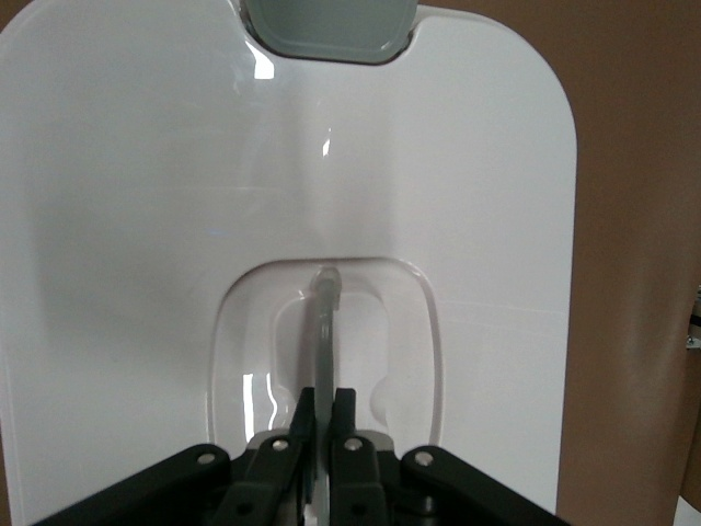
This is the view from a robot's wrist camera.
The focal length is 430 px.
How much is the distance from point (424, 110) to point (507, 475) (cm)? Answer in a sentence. The 3D distance between point (424, 110) and point (507, 475) comes to 16.9 cm.
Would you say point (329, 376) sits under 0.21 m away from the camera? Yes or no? yes
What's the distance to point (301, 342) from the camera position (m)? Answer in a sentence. The depth of point (301, 342) is 0.166 m.
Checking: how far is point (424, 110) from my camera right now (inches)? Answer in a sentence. The range from the camera to point (424, 110) is 6.6 in.
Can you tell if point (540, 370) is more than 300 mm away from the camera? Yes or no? no
